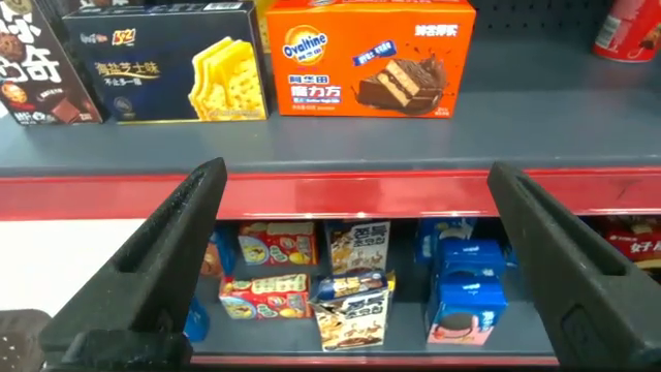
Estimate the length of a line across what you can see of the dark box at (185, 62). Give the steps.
Actual size ≈ 15.6 cm
Edge pixels: (86, 66), (262, 60)
Apparent size = √((262 - 86)² + (66 - 60)²) = 176 px
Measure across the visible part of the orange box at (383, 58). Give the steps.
Actual size ≈ 17.0 cm
Edge pixels: (272, 58), (465, 58)
Apparent size = 465 - 272 = 193 px
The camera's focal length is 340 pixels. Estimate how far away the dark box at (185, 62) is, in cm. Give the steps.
Distance = focal length · actual size / apparent size = 340 · 15.6 / 176 = 30.1 cm
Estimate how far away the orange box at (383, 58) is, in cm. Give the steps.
Distance = focal length · actual size / apparent size = 340 · 17.0 / 193 = 29.9 cm
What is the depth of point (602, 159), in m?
0.274
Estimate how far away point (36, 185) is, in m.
0.283
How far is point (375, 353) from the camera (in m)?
0.564
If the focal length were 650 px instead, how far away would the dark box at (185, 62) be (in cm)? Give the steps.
Distance = focal length · actual size / apparent size = 650 · 15.6 / 176 = 57.6 cm
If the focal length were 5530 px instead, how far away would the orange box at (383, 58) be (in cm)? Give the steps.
Distance = focal length · actual size / apparent size = 5530 · 17.0 / 193 = 487.1 cm
